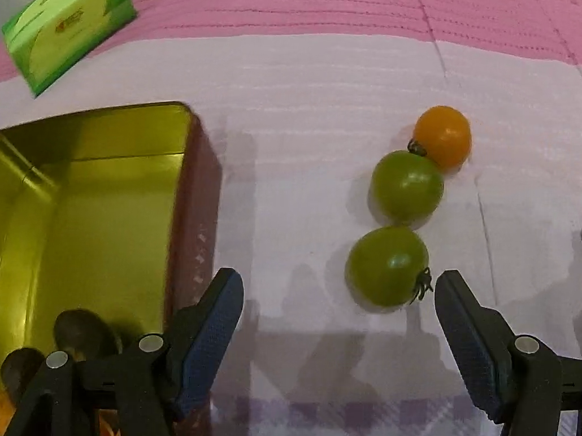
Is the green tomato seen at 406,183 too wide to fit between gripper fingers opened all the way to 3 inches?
No
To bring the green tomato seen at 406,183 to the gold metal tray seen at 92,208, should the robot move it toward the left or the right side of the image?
Left
